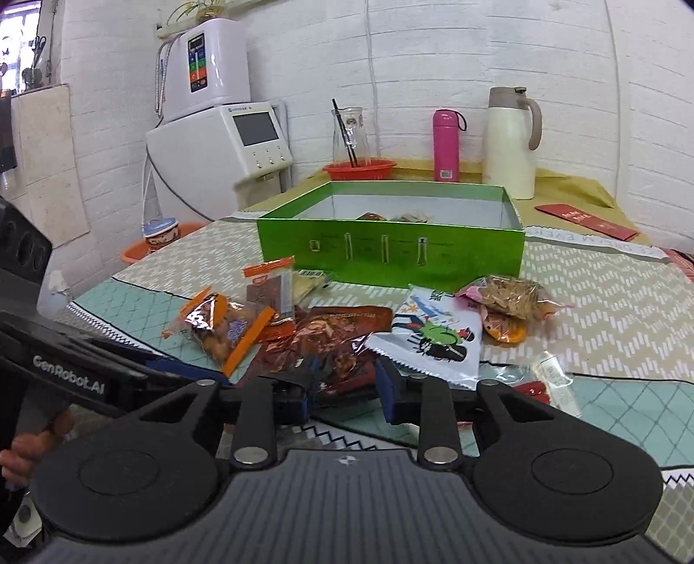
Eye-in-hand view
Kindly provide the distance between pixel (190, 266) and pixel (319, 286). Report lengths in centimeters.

22.2 cm

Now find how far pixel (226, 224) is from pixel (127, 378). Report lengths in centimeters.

54.9 cm

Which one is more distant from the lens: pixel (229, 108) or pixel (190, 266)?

pixel (229, 108)

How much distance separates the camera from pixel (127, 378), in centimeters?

9.7 cm

